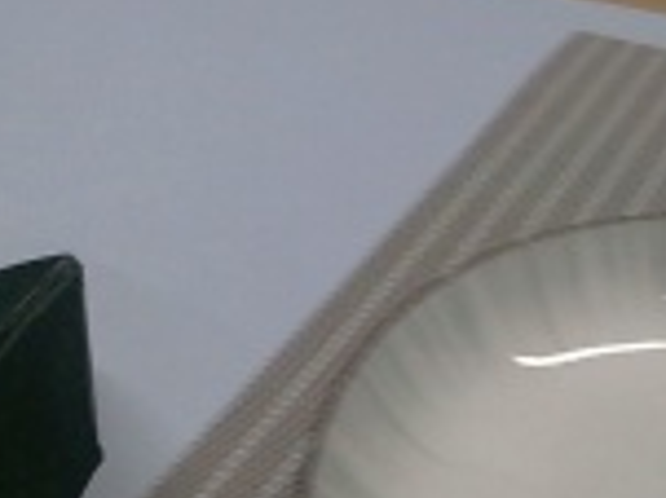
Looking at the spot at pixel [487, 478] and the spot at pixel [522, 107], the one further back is the spot at pixel [522, 107].
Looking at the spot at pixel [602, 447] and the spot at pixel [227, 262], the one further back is the spot at pixel [227, 262].
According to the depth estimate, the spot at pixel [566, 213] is 29 centimeters from the camera.
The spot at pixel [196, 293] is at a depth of 28 centimeters.
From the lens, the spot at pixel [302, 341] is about 26 centimeters away.
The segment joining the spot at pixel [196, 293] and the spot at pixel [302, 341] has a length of 4 centimeters.
